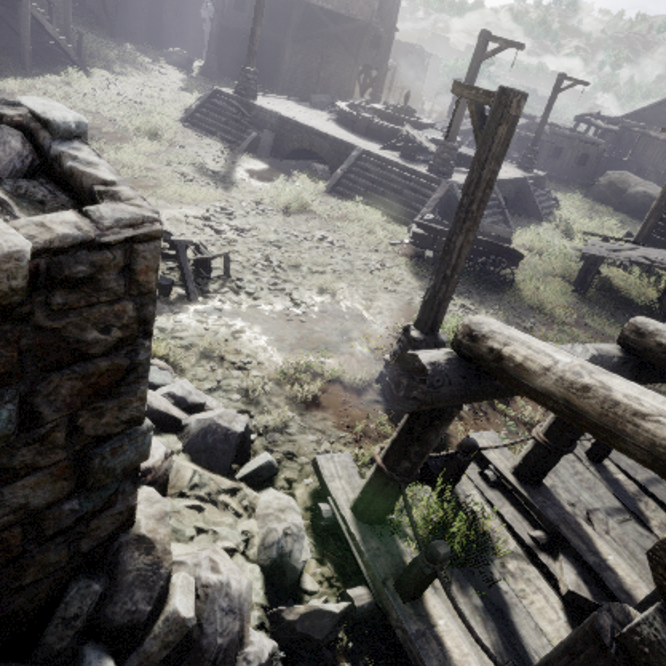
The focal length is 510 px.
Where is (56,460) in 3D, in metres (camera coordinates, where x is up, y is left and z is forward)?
(-0.71, 1.56, 3.15)

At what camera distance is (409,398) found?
173 inches

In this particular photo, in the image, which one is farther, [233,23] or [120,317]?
[233,23]

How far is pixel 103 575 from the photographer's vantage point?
3.86 m

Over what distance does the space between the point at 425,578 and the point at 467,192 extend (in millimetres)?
4604

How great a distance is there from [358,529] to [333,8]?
3468 cm

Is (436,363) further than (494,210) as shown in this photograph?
No

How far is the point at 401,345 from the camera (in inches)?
313

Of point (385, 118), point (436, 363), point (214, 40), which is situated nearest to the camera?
point (436, 363)

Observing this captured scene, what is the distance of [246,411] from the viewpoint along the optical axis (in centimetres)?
723

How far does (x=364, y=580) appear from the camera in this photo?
203 inches

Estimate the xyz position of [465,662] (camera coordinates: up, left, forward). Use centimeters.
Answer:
(-271, -113, 445)

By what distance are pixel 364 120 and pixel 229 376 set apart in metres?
16.4

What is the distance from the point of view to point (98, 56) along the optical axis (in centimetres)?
2811

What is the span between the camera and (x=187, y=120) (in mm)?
21237

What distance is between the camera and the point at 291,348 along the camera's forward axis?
8.77 meters

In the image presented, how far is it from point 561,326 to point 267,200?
894cm

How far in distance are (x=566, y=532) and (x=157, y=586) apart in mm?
4510

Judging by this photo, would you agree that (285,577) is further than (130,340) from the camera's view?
Yes

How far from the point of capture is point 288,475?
21.1 feet

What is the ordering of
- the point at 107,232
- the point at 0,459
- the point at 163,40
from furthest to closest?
the point at 163,40
the point at 0,459
the point at 107,232

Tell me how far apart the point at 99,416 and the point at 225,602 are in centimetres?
198

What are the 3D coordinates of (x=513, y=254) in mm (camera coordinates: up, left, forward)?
(2134, -4848, 13172)
